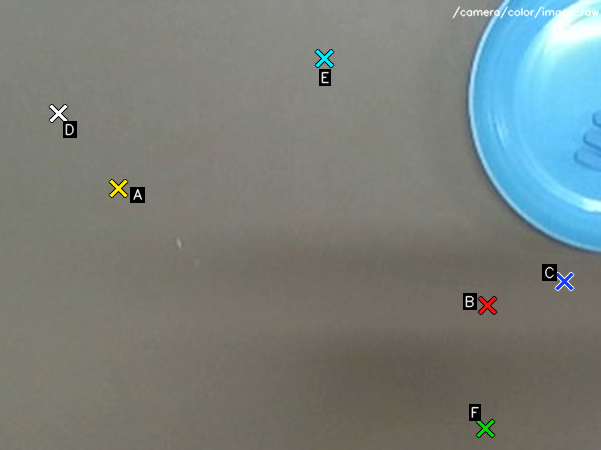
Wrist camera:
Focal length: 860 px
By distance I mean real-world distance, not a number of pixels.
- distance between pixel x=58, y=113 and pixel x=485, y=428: 36.1 cm.
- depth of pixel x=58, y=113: 60.5 cm.
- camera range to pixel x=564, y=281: 55.9 cm.
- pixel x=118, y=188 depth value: 60.6 cm.
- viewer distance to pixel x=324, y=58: 56.4 cm.
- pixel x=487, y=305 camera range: 57.2 cm.
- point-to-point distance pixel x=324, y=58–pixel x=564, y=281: 21.9 cm.
